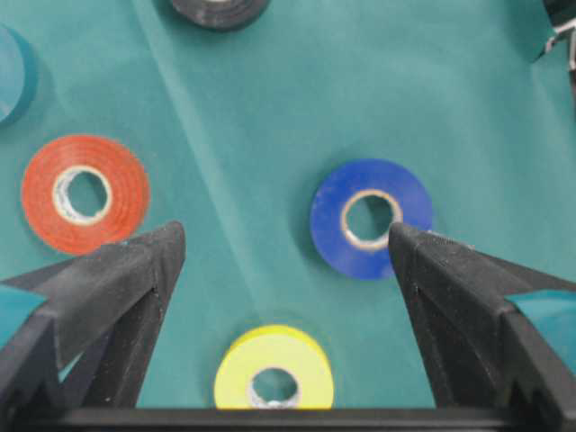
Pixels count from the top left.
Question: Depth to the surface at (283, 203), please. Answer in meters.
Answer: 0.371 meters

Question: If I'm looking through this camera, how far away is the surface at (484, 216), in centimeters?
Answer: 37.0 centimeters

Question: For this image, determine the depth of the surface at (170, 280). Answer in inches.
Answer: 6.0 inches

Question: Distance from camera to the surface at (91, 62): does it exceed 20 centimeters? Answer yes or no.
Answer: yes

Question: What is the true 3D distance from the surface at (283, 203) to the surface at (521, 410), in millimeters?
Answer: 287 millimeters

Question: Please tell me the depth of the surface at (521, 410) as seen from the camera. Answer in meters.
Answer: 0.089 meters

